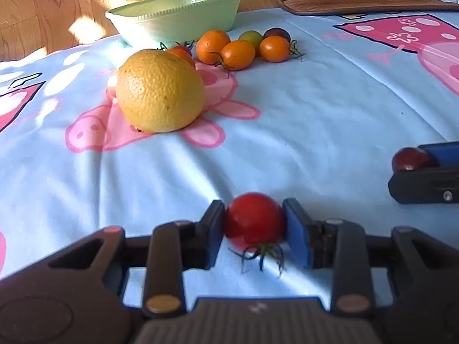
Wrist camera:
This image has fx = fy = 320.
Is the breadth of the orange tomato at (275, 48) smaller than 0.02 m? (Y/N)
N.
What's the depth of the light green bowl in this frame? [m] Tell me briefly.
0.366 m from the camera.
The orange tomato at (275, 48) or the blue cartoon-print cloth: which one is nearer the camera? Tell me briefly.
The blue cartoon-print cloth, by the look of it.
